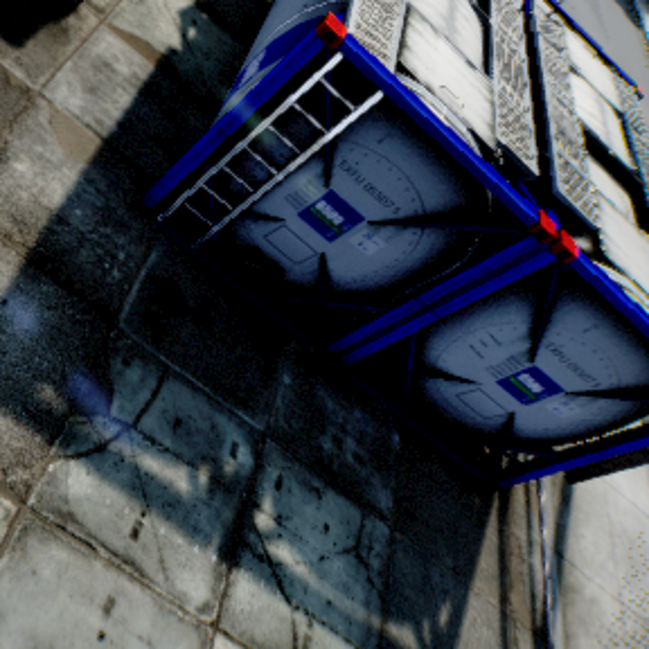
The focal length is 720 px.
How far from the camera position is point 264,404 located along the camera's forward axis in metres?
7.87

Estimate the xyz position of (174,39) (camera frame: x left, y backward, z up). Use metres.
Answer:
(2.08, -9.54, 4.00)

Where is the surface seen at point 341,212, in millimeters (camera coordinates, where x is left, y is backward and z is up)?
(-142, -7296, 1134)

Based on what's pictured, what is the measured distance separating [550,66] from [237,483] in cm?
702

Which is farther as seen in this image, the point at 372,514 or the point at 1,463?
the point at 372,514

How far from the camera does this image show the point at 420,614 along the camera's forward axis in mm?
8263

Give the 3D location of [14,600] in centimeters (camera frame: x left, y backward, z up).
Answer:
(226, -518, -201)

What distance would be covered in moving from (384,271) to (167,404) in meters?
2.70

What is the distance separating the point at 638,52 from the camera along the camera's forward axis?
3438cm

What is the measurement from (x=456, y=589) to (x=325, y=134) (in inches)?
210

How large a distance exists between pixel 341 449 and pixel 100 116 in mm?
4690

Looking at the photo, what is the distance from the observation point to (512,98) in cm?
841

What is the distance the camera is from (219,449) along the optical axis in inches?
282

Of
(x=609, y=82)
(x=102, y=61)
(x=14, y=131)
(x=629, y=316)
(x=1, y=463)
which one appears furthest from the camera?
(x=609, y=82)

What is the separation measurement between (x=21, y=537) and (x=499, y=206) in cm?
615

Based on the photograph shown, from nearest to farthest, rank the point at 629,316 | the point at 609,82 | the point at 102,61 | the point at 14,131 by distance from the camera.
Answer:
the point at 14,131, the point at 629,316, the point at 102,61, the point at 609,82

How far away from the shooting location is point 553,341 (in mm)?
8211

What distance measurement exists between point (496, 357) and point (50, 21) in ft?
21.1

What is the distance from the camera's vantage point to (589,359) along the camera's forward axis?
8.33m

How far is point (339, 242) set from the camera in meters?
7.58

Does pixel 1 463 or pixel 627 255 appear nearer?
pixel 1 463

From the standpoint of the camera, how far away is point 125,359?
22.1 ft

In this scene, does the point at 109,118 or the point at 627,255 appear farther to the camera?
the point at 627,255
